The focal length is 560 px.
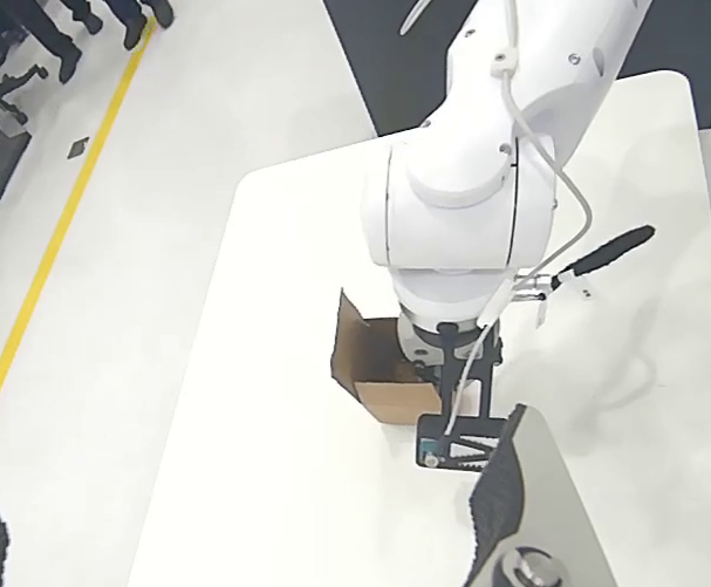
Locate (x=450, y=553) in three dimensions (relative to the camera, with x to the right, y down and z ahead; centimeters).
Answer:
(9.1, 24.2, 52.7)

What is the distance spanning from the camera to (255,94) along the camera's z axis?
234.1cm

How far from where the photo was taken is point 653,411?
54.8 centimetres

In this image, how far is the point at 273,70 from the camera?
2379mm

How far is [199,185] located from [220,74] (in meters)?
0.666

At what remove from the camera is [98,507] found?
1.476 m

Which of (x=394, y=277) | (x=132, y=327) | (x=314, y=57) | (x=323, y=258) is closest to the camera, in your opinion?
(x=394, y=277)

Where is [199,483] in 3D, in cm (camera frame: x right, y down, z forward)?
(-18.8, 23.4, 65.7)

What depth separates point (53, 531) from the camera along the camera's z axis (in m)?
1.476

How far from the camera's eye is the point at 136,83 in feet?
9.241

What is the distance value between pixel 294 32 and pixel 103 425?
178.9 cm

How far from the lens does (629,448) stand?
53.6 centimetres

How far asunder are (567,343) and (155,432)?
129.0 centimetres

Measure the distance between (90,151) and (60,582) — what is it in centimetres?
203.7

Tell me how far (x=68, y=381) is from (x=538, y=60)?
6.180ft

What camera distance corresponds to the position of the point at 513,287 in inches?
15.66

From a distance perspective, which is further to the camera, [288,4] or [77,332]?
[288,4]

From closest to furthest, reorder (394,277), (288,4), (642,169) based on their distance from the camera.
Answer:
(394,277)
(642,169)
(288,4)

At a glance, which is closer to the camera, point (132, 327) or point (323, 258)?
point (323, 258)

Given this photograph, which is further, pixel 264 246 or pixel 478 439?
pixel 264 246

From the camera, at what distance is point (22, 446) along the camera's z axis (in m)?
1.711

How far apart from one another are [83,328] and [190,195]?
65.1cm

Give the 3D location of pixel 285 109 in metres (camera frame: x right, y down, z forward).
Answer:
(-0.266, -0.687, 2.210)
